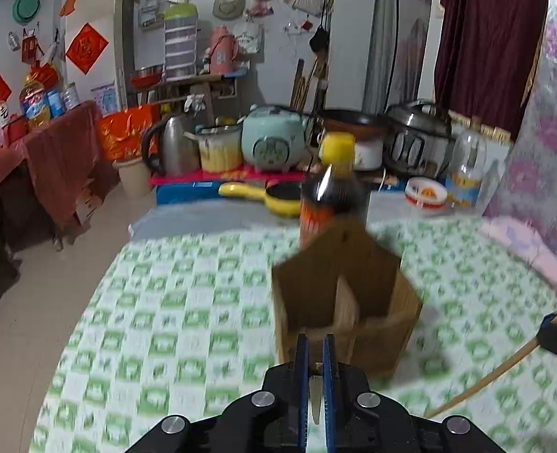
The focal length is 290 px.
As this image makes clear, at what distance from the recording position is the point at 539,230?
1.726 ft

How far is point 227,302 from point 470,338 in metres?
0.391

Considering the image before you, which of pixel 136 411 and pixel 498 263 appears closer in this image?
pixel 136 411

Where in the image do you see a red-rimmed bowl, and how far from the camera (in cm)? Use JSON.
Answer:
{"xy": [428, 193], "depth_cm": 70.7}

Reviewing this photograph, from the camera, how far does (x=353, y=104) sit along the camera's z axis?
2125mm

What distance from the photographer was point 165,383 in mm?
311

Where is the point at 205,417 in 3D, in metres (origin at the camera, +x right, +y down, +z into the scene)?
(-0.093, 0.213, 0.272)

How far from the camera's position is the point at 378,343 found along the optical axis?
0.272m

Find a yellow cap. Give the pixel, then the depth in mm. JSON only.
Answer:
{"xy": [338, 150], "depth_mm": 275}

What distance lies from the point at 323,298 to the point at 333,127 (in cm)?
69.7

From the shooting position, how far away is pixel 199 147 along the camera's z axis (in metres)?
0.981

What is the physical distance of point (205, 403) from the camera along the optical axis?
288 mm

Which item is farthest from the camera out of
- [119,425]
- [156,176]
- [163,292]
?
[156,176]

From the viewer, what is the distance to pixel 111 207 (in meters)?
1.829

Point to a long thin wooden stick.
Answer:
(483, 384)

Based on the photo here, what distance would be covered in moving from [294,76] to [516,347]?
2.372 meters

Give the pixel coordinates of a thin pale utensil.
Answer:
(316, 404)

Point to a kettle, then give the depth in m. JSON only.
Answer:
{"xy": [174, 144], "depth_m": 0.942}

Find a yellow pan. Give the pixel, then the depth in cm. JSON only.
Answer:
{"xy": [268, 195], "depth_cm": 73.0}

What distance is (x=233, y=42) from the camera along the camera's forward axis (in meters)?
1.741

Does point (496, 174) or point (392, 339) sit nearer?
point (392, 339)

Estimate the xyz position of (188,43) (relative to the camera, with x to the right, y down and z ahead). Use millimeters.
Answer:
(-670, -1308, 1678)

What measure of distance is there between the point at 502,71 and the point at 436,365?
2.749 ft
